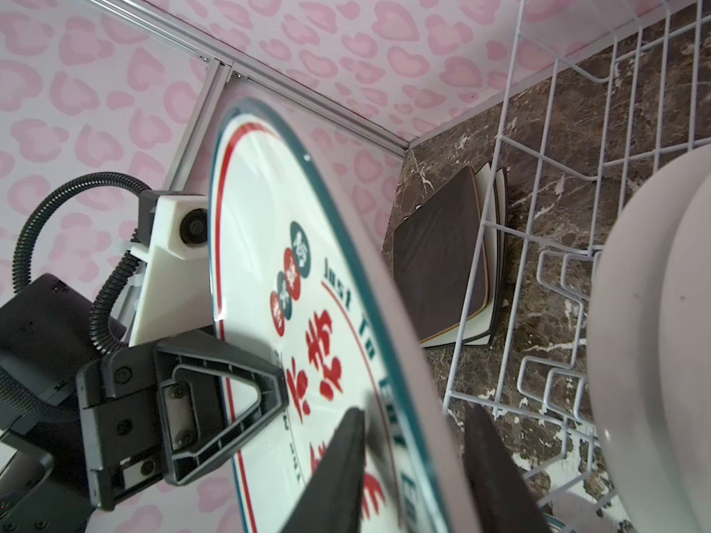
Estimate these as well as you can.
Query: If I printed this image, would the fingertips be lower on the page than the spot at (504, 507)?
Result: No
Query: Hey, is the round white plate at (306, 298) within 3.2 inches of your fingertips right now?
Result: Yes
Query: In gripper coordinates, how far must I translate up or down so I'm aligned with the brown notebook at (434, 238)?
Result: 7.1 inches down
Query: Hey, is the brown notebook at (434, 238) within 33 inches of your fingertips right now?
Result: Yes
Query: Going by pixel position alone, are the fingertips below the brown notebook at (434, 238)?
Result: Yes
